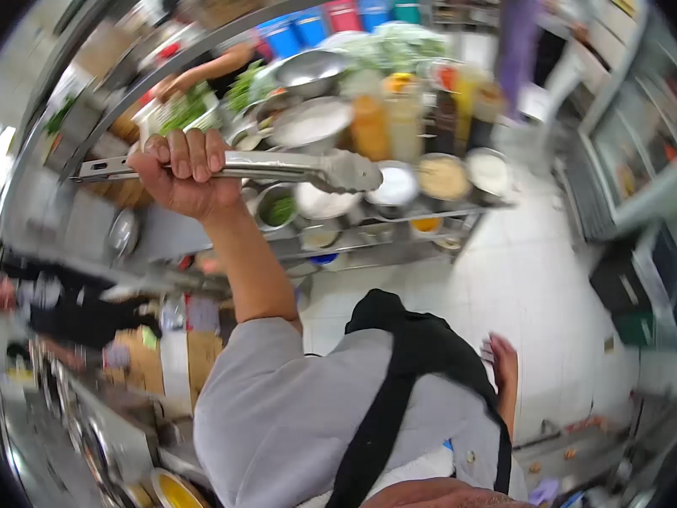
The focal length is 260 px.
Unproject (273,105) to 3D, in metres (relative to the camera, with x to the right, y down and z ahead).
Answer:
(-0.193, -0.437, 0.660)

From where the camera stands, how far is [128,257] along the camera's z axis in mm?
926

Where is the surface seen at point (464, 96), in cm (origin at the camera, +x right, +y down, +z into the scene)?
(28.3, -35.9, 45.8)

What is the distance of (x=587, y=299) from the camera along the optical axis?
95.5 cm

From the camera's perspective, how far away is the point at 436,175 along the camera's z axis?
512 mm

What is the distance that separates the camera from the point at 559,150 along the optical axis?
1032 mm

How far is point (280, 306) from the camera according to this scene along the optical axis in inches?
14.28

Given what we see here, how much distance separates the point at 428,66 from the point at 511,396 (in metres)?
0.841

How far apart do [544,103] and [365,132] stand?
1.255 m

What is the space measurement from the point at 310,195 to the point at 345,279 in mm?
990

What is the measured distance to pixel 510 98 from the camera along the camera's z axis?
408mm

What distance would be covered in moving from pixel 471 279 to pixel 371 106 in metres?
1.108

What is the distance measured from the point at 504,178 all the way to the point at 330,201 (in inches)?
16.36

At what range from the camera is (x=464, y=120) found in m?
0.480

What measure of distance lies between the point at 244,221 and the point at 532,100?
1.576m

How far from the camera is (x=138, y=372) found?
1.630 m

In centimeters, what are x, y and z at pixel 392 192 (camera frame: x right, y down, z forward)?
(11.9, -13.6, 55.4)

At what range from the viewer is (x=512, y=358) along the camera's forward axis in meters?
0.441
